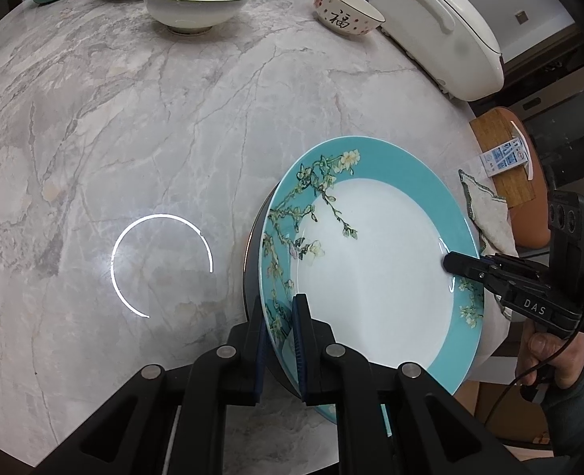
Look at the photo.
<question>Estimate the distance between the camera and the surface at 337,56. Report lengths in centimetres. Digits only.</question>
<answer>28.2</answer>
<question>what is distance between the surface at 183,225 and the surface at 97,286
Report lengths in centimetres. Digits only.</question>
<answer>7.7</answer>
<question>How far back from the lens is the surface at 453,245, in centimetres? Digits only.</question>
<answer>19.3</answer>
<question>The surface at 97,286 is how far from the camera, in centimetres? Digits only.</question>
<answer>12.3</answer>
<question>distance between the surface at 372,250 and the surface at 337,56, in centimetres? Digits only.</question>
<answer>29.3</answer>
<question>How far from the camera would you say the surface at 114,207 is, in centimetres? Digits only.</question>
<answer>13.9</answer>
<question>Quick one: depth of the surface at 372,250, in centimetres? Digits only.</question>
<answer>17.5</answer>
